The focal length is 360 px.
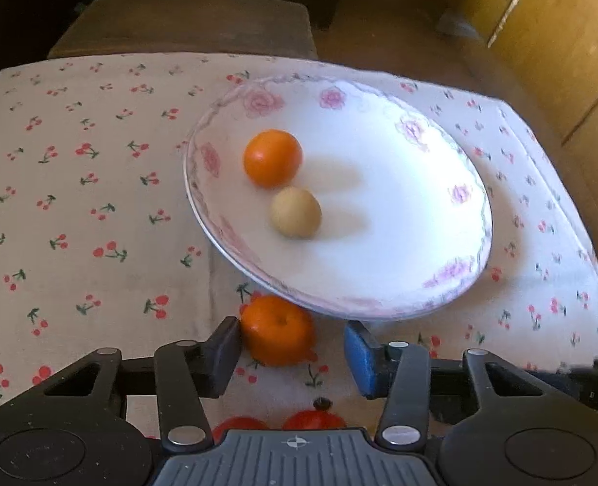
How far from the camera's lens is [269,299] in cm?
16.0

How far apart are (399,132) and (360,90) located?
4.4cm

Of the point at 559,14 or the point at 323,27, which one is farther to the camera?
the point at 323,27

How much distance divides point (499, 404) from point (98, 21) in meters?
0.45

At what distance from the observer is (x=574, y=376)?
12.4 cm

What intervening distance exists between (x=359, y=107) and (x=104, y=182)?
186mm

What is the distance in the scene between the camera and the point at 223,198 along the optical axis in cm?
19.0

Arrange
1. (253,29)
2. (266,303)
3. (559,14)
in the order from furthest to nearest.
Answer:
(559,14)
(253,29)
(266,303)

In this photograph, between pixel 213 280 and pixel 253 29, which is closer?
pixel 213 280

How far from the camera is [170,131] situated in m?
0.23

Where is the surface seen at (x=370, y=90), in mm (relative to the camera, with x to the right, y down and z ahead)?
(54, -116, 256)

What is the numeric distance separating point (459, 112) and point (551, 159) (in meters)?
0.57

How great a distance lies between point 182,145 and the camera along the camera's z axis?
229 millimetres

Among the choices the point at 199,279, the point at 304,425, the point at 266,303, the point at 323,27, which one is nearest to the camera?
the point at 304,425

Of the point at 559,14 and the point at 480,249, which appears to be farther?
the point at 559,14

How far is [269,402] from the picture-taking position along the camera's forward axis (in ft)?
0.51

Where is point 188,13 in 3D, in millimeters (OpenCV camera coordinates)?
(-121, -253, 331)

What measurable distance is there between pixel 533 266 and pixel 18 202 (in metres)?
0.36

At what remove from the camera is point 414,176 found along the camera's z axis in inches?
9.57

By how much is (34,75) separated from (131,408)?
0.30 metres

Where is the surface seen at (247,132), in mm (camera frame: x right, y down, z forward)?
(-33, -71, 225)

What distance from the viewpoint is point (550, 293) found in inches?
8.75

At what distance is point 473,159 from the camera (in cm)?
28.6
